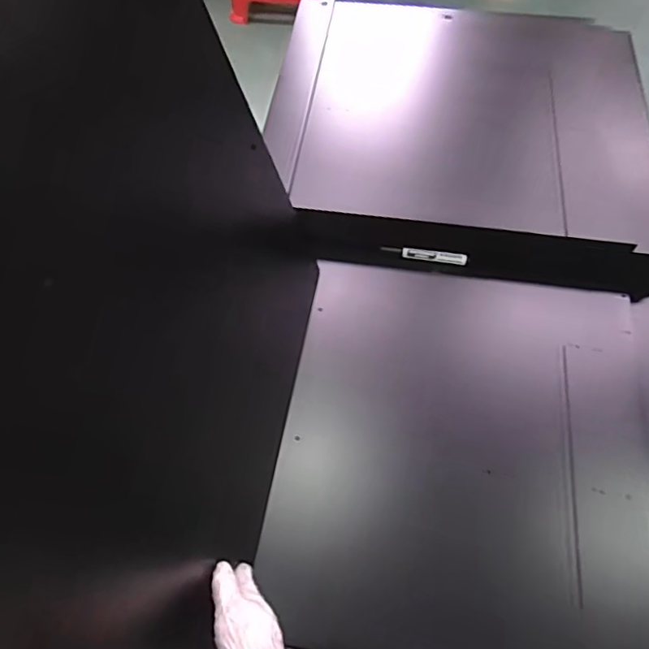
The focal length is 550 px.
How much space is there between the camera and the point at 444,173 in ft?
3.186

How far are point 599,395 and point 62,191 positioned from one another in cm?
75.6

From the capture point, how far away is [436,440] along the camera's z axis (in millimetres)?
909

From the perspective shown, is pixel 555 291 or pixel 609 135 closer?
pixel 555 291

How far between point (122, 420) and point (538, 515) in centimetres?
57.1

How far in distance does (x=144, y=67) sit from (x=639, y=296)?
81.3 centimetres

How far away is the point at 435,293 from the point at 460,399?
0.580ft

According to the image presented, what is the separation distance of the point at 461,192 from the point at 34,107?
2.167ft

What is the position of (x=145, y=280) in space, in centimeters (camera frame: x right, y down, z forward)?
(-21.8, -5.4, 65.3)

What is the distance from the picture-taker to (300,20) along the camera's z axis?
112.3cm

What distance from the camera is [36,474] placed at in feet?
1.880

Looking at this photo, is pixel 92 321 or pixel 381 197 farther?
pixel 381 197

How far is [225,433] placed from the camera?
728mm

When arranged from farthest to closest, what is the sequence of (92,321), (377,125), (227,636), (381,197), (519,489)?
1. (377,125)
2. (381,197)
3. (519,489)
4. (92,321)
5. (227,636)

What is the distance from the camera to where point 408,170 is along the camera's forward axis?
37.94 inches

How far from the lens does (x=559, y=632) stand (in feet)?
2.411

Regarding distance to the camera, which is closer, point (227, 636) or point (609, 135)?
point (227, 636)

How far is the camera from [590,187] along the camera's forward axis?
3.043ft

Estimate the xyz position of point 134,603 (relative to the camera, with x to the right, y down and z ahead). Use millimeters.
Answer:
(-197, 287, 570)

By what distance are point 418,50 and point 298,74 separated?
0.934ft

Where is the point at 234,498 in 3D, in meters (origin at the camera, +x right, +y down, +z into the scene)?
(-0.117, 0.223, 0.712)

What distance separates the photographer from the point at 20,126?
1.674 ft

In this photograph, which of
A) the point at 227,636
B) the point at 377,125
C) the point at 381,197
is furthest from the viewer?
the point at 377,125
